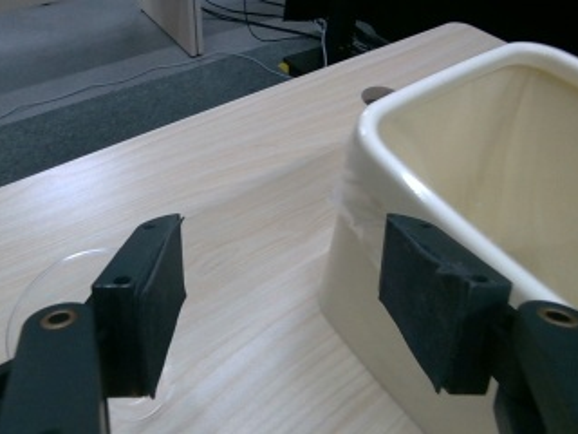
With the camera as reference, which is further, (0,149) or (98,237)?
(0,149)

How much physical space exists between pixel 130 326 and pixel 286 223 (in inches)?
10.22

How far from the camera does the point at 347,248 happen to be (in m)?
0.21

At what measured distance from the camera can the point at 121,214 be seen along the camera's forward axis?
0.32 m

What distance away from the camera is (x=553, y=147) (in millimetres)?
251

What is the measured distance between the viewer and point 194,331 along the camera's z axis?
26.0cm

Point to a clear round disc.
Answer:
(46, 279)

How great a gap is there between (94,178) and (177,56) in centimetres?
151.7

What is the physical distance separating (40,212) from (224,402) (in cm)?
21.5

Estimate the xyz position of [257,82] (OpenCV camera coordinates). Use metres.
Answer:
(-0.130, -0.549, 1.593)

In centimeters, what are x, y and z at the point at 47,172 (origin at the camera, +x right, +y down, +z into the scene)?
(-21.7, -4.0, 33.4)

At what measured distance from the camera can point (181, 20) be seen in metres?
1.62

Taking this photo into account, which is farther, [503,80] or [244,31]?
[244,31]

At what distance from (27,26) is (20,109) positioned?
661 millimetres

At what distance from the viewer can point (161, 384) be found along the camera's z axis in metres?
0.24

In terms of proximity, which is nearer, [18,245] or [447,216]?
[447,216]

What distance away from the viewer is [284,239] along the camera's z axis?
316mm

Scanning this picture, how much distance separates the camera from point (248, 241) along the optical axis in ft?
1.02
